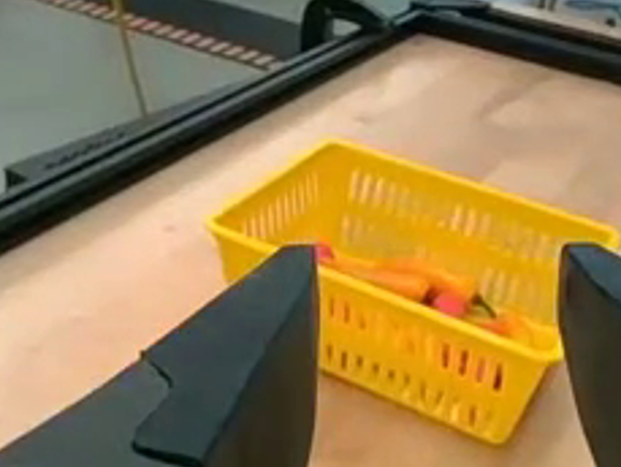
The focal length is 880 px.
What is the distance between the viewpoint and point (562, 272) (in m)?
0.107

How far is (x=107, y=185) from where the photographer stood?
481mm

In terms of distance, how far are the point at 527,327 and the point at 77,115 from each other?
2.271m

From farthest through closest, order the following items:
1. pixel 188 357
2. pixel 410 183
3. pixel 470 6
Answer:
pixel 470 6, pixel 410 183, pixel 188 357

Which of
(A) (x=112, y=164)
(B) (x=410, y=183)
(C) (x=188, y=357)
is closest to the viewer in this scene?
(C) (x=188, y=357)

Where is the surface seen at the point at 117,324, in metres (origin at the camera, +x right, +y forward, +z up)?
(-0.082, 0.390, -0.038)

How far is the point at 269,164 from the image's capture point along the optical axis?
0.539m

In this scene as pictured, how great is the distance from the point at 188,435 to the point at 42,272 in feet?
1.230

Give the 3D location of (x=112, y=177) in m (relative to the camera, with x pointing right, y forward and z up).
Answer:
(-0.107, 0.484, 0.031)

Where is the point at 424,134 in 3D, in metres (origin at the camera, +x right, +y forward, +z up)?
(0.079, 0.598, 0.068)

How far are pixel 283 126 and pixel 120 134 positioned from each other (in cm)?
11.1

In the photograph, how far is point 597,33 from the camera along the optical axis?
2.556ft

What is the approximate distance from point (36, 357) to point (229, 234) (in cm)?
9.4

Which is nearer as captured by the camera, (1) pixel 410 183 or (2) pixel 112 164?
(1) pixel 410 183

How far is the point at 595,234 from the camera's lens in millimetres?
386

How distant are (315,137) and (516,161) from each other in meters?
0.134

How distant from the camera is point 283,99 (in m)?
0.621

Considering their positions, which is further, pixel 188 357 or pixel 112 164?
pixel 112 164

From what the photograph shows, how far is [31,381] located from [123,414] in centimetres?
30.7

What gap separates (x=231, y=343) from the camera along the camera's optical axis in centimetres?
7.8

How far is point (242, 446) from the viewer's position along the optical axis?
0.221ft

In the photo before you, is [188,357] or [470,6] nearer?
[188,357]

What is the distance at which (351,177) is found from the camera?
0.439 meters
